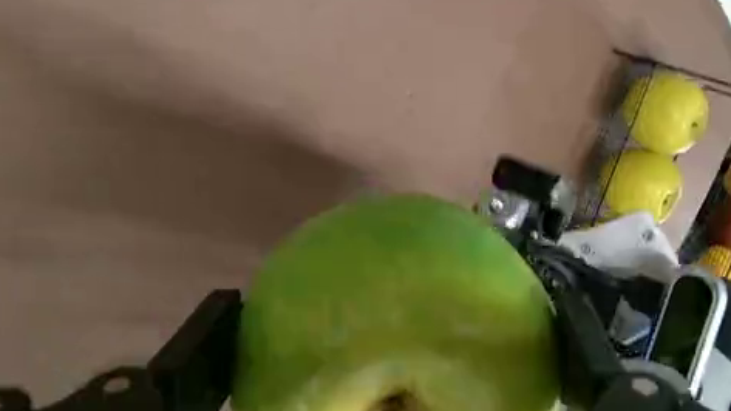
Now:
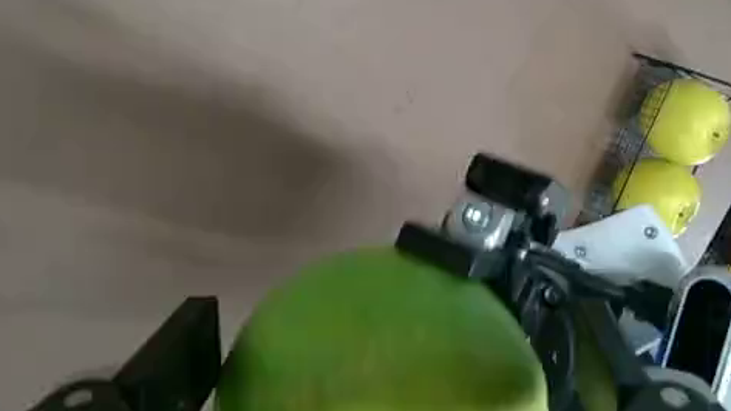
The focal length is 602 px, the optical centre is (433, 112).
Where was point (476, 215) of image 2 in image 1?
moved
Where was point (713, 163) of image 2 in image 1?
[692, 150]
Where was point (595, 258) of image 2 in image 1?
[598, 255]
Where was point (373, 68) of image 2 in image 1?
[372, 84]
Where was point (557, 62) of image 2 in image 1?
[542, 64]
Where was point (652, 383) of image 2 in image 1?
on the gripper
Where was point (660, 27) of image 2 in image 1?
[638, 23]
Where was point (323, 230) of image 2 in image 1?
hidden
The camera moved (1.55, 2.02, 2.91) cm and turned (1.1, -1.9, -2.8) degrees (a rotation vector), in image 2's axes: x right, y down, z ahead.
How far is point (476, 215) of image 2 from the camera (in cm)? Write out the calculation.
Same point in image 1: it moved, so can't triangulate
Depth ≈ 19.6 cm
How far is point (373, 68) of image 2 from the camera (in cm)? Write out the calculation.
Same point in image 1: (372, 84)
Lens distortion: small
Without the rotation = (372, 84) rotated by (-1.1, 1.9, 2.8) degrees = (393, 93)
Shift in y = 93 - 68 = 25 px
Pixels from centre = 93 - 112 = -19 px
Depth = (focal length × move down - pixels from centre × move ahead) / shift = (602 × 2.02 - (-19) × 2.91) / 25 = (1216.04 - (-55.29)) / 25 = 1271.33 / 25 = 50.9 cm
